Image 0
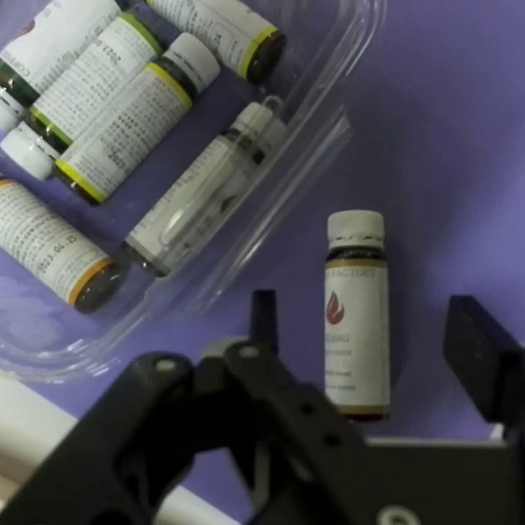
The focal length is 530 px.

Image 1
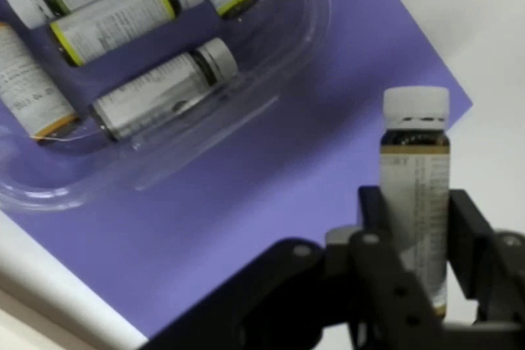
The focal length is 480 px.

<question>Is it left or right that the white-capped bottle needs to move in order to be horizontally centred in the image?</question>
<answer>right</answer>
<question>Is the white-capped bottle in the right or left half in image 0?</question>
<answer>right</answer>
